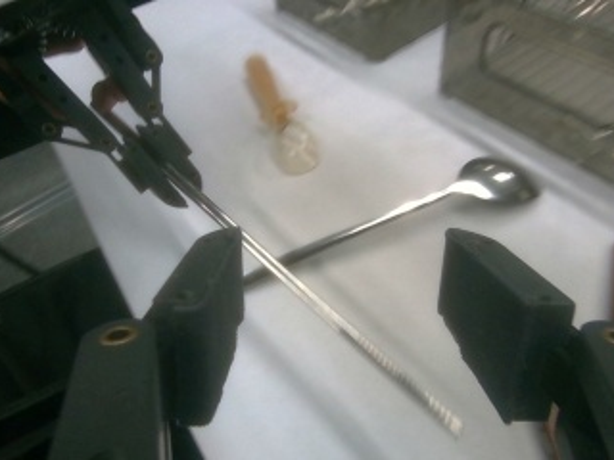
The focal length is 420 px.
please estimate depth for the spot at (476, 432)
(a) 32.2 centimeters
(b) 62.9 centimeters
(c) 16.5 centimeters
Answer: (c)
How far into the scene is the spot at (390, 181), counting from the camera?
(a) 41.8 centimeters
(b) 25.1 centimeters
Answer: (b)
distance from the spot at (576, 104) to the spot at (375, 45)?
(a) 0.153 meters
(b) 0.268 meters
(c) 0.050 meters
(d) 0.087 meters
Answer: (a)
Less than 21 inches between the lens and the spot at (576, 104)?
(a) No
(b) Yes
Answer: (b)
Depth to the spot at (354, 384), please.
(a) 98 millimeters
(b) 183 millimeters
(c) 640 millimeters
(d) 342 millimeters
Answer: (b)
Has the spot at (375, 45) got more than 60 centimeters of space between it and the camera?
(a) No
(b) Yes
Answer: (a)
